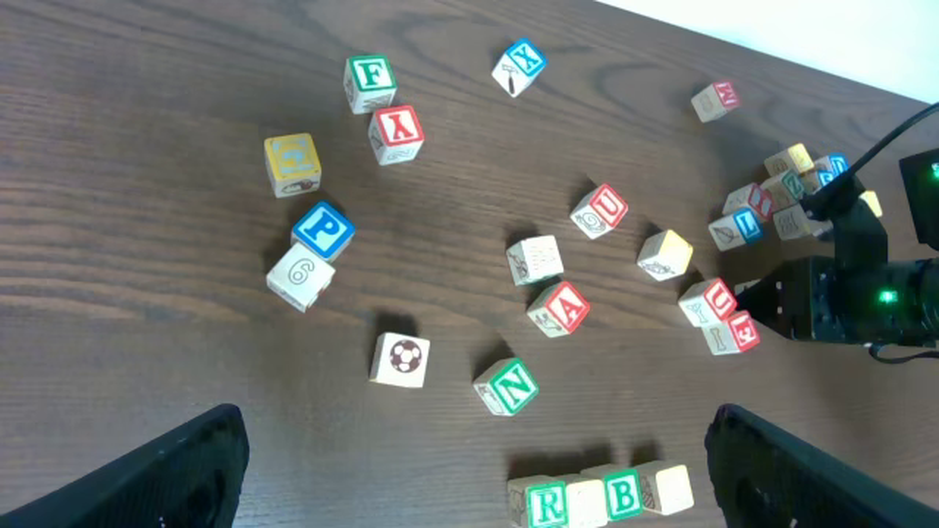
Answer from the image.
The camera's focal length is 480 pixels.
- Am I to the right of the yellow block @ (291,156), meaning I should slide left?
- yes
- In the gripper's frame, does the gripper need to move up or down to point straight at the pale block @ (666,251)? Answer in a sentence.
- In gripper coordinates, pointing straight at the pale block @ (666,251) requires the gripper to move down.
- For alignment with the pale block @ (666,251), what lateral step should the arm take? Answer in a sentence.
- For the fingers to line up with the pale block @ (666,251), the hand should shift 16.6 cm to the right.
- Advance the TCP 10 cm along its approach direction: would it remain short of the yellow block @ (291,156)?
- yes
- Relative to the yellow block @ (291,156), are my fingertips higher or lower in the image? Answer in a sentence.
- The fingertips are lower in the image.
